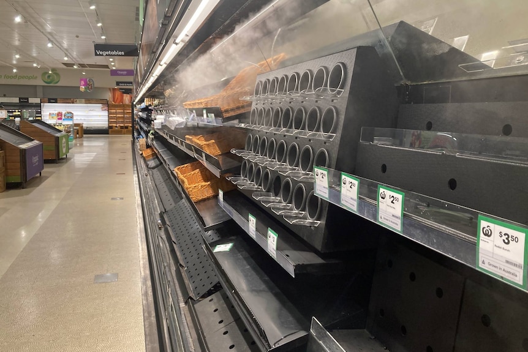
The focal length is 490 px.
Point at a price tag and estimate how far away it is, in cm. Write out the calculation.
Position in the image: (391, 207)
Edges: (386, 187), (395, 229)
Apparent size = sqrt((395 - 386)**2 + (229 - 187)**2) = 43 px
Physical size ~ 11.9 cm
Depth = focal length * physical size / apparent size = 490 * 11.9 / 43 = 135.6 cm
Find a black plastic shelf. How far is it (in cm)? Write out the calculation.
Position in the image: (285, 239)
Edges: (223, 198), (334, 272)
Apparent size = sqrt((334 - 223)**2 + (272 - 198)**2) = 133 px
Physical size ~ 47.3 cm
Depth = focal length * physical size / apparent size = 490 * 47.3 / 133 = 174.3 cm
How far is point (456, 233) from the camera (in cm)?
120.2
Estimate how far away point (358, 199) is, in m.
1.425
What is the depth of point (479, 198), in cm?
129.5
